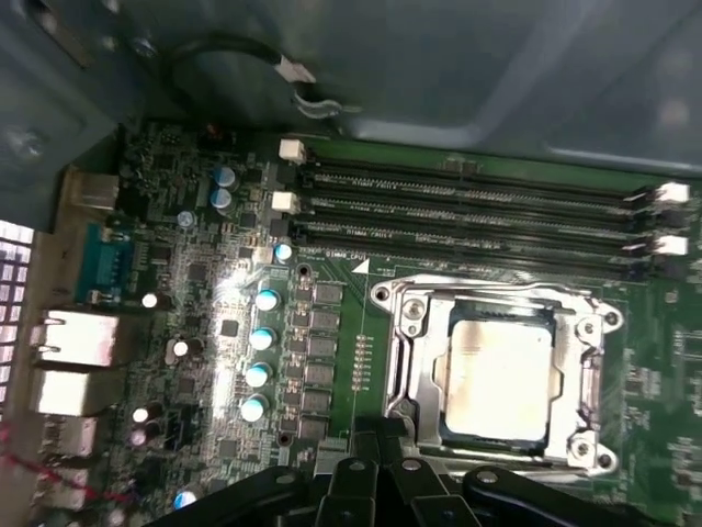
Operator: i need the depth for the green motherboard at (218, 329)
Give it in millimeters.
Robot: 175 mm.
